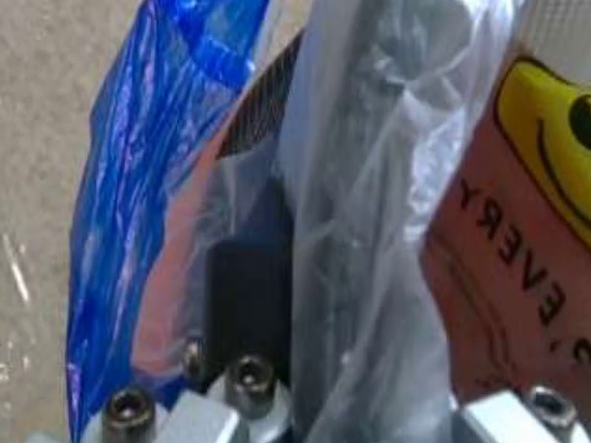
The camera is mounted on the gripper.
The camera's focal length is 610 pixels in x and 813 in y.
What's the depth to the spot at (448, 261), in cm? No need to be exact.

Roughly 24 cm.

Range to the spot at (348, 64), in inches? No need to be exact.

Roughly 4 in.

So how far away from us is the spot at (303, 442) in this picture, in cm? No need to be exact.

Roughly 10 cm.

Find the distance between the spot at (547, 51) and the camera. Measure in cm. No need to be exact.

Roughly 20 cm.

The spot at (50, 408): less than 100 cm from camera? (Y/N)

Y.

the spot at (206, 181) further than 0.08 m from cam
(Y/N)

Y.

